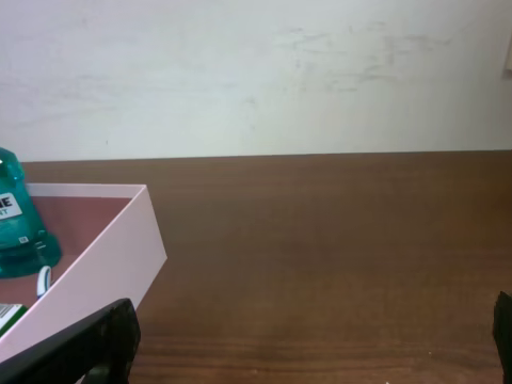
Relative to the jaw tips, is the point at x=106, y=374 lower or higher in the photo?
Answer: lower
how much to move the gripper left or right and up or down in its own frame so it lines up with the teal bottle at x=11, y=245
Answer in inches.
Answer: left 11.6 in, then down 4.8 in
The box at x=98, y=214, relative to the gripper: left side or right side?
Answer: left
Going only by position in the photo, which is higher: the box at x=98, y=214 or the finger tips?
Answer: the box at x=98, y=214
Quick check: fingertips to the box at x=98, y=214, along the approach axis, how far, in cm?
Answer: 24.3 cm
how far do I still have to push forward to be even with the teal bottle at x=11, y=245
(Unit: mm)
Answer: 215 mm
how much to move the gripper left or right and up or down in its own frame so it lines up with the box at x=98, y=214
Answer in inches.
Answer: left 8.5 in, then down 4.0 in
